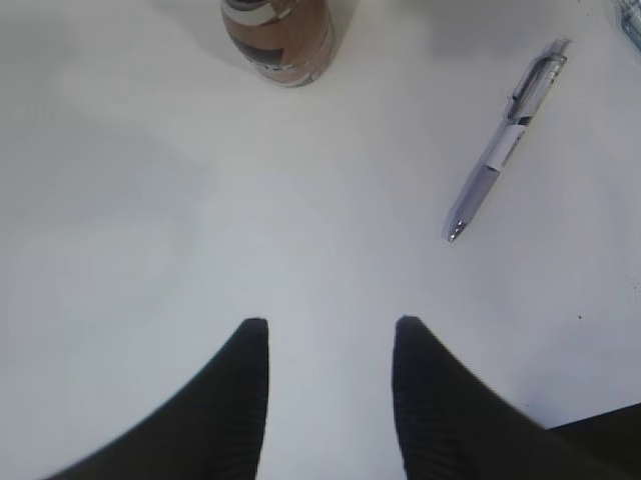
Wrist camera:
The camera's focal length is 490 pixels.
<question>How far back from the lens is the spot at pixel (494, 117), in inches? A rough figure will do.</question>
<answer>13 inches</answer>
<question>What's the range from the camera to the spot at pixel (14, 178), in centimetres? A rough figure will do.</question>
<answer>37 centimetres</answer>
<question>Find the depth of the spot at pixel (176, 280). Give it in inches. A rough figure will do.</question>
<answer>14 inches</answer>
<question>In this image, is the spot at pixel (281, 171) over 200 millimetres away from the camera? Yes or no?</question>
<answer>yes</answer>
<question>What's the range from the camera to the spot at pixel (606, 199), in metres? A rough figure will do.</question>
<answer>0.33 metres</answer>
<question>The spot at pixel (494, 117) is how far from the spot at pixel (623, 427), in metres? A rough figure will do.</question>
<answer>0.23 metres</answer>
